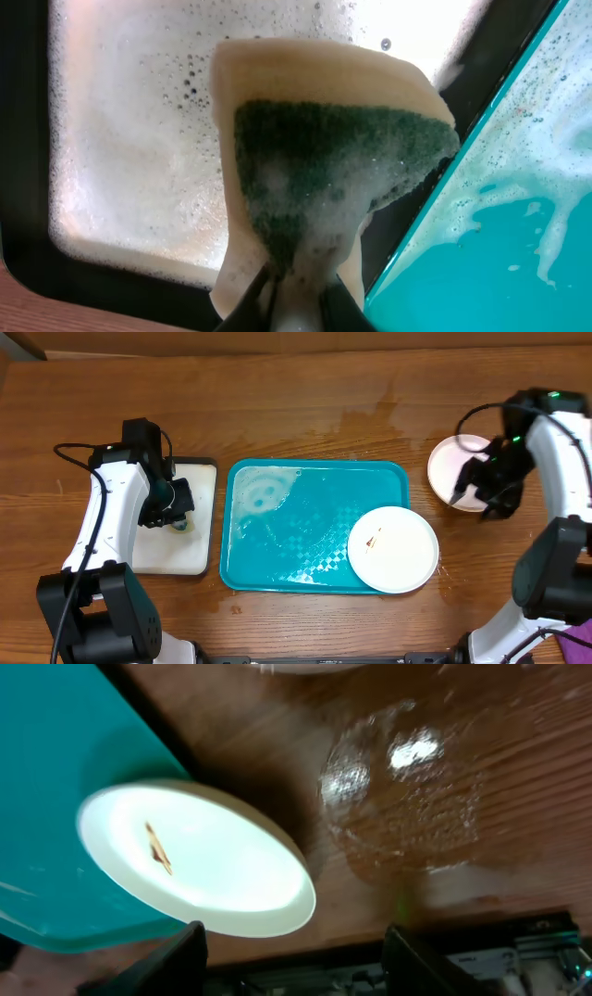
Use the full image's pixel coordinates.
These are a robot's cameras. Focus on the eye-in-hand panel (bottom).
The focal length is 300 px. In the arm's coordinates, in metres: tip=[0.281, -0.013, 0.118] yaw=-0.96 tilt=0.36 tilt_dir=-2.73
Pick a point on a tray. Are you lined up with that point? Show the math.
Tray: at (56, 784)
Spot straight below the gripper: (310, 741)
Offset right in the image ~ -0.190 m
Offset up in the image ~ -0.044 m
Image right, in the arm's axes = (cos(yaw), sin(yaw)) = (cos(-0.96), sin(-0.96)) = (0.574, -0.819)
Image up, in the arm's axes = (-sin(yaw), cos(yaw)) = (0.819, 0.574)
Move = offset right * image right + offset up * image up = -0.190 * (0.574, -0.819) + (-0.044) * (0.819, 0.574) = (-0.145, 0.130) m
Goal = tip + move = (0.281, -0.013) + (-0.145, 0.130) = (0.136, 0.117) m
Length of the move = sqrt((-0.145)**2 + 0.130**2) = 0.195 m
Lined up (within 0.02 m)? 0.195 >= 0.02, so no
